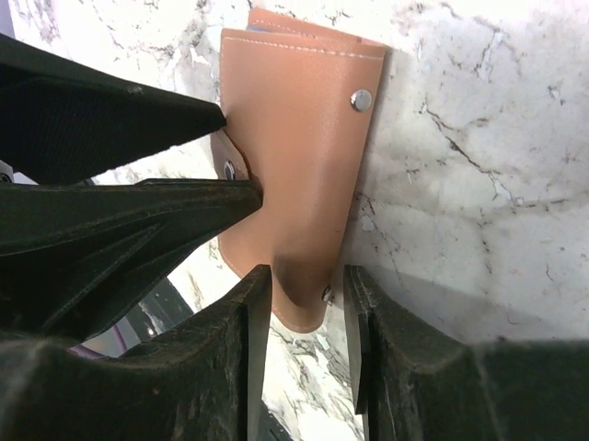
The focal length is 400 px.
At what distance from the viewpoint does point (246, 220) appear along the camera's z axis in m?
0.166

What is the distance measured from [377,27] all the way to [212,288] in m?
0.190

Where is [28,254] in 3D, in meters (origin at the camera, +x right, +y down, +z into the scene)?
(-0.075, 0.009, 0.118)

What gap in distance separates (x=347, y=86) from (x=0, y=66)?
0.318ft

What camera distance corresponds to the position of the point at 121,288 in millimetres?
143

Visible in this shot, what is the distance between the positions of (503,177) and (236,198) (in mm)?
86

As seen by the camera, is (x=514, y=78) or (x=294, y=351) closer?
(x=514, y=78)

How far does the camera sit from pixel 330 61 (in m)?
0.116

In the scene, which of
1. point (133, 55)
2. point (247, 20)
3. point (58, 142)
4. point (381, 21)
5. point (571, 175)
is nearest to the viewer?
point (571, 175)

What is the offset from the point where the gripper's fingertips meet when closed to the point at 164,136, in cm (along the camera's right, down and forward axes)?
(-5.5, -5.2, 0.9)

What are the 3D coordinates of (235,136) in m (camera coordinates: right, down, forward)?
(-0.023, -0.033, 0.161)

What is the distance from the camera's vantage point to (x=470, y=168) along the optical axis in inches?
4.22

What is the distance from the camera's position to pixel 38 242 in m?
0.098

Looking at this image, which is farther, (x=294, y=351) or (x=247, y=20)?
(x=294, y=351)

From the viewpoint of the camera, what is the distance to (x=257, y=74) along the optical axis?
14.0 cm

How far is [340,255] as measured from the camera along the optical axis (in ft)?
0.518

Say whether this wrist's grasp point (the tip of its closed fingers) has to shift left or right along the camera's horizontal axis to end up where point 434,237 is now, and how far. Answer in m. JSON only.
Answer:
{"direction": "right", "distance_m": 0.039}

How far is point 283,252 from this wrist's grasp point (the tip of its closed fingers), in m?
0.012

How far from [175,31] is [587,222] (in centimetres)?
21.2

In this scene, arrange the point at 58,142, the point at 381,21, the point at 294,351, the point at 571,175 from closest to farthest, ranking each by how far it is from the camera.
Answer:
the point at 571,175
the point at 381,21
the point at 58,142
the point at 294,351

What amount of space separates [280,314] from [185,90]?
0.137m

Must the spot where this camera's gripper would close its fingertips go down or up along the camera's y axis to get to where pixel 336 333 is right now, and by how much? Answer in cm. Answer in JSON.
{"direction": "down", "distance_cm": 3.0}

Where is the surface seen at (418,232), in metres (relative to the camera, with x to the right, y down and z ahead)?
(0.040, 0.004, 0.126)

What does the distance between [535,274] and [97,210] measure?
11.8 cm

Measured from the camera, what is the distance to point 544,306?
100 millimetres

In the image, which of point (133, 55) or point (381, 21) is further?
point (133, 55)

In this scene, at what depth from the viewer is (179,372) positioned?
56 mm
